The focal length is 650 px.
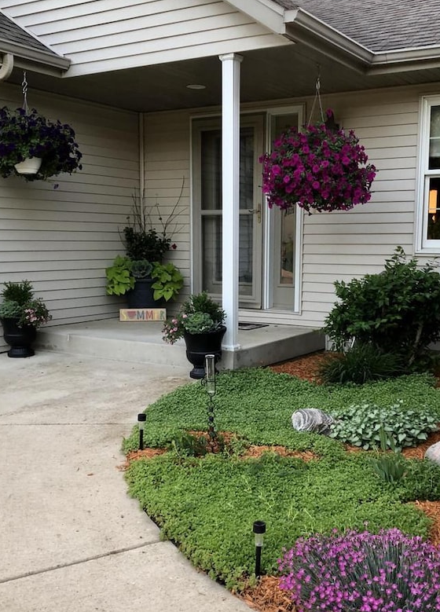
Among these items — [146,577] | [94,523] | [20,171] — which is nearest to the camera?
[146,577]

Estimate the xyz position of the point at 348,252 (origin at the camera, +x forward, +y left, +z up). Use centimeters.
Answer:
(698, -137, 57)

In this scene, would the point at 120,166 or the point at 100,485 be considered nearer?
the point at 100,485

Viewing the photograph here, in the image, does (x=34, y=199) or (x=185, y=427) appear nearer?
(x=185, y=427)

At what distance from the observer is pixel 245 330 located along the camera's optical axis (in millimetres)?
6947

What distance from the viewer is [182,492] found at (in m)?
3.15

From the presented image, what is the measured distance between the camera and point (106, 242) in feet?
26.4

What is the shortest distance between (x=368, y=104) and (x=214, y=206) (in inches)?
89.1

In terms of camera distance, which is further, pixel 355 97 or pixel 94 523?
pixel 355 97

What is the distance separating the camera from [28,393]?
5.28 metres

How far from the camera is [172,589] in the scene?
7.96 ft

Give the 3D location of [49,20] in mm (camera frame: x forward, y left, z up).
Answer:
(6462, 1666, 2802)

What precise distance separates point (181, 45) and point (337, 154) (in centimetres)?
163

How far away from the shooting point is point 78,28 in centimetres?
627

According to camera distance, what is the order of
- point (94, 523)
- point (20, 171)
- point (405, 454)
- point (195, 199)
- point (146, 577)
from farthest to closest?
point (195, 199)
point (20, 171)
point (405, 454)
point (94, 523)
point (146, 577)

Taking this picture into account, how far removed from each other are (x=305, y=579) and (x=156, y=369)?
4.01m

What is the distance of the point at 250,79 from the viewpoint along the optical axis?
6.45 meters

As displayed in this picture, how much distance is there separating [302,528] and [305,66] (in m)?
4.45

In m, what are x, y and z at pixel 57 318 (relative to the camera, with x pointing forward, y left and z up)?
(7.43, 1.84, -0.14)

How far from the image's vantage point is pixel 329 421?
4.15 m

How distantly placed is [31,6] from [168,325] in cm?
356

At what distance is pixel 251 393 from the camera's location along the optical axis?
16.5 ft

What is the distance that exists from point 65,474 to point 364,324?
2929 millimetres
